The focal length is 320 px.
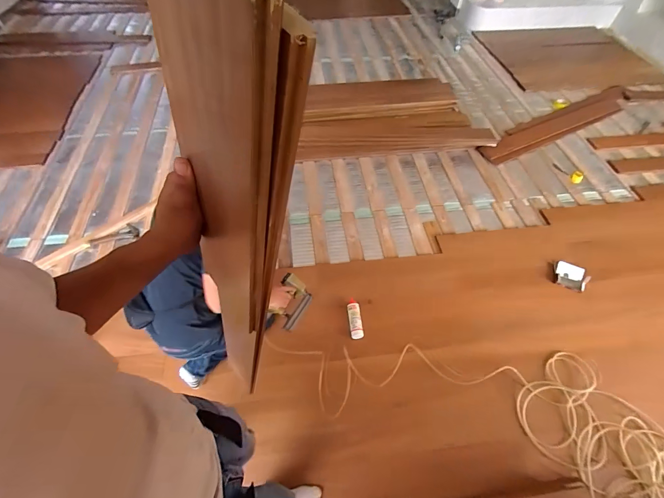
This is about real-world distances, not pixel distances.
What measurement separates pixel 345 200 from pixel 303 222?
311mm

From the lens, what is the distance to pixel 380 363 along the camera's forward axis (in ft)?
4.697

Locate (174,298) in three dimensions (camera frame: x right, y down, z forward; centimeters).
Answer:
(-51.1, 16.2, 104.2)

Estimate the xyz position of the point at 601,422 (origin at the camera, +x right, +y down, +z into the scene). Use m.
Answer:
(1.062, 0.684, 1.295)

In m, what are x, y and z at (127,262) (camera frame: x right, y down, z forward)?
(-0.245, 0.016, 0.386)

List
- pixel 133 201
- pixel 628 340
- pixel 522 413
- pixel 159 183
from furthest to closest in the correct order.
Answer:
pixel 159 183 → pixel 133 201 → pixel 628 340 → pixel 522 413

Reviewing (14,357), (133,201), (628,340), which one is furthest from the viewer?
(133,201)

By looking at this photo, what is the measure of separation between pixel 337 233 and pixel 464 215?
2.553 feet

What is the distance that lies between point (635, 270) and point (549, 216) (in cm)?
47.1

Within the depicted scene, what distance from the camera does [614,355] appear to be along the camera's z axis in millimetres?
1435

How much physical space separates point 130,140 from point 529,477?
2808 mm

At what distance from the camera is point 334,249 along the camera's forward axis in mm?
1821

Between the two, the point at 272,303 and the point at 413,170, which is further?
the point at 413,170

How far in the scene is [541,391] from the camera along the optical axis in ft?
4.471

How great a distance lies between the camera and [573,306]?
158.2cm

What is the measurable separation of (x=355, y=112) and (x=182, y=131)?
7.359ft

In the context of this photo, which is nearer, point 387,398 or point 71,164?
point 387,398

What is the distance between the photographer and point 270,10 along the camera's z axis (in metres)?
0.141

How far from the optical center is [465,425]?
1279mm

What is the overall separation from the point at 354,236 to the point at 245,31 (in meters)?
1.697

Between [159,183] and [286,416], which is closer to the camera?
[286,416]

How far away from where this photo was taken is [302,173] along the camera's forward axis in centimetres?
211.4

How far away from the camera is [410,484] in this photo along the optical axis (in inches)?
46.20
